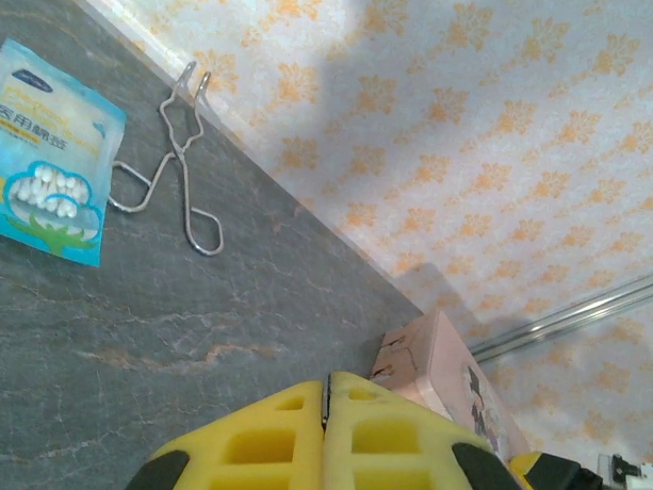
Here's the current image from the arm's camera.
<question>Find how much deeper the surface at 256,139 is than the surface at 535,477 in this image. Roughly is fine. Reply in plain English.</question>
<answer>Close to 4in.</answer>
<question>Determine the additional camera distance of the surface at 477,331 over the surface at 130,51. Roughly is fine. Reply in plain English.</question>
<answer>Looks like 18in.</answer>
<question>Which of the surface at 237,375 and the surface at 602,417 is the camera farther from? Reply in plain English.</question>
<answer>The surface at 602,417 is further.</answer>
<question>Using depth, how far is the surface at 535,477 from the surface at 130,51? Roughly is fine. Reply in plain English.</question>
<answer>Estimated: 24in.</answer>
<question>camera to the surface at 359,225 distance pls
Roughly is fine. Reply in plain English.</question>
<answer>26in or so.</answer>
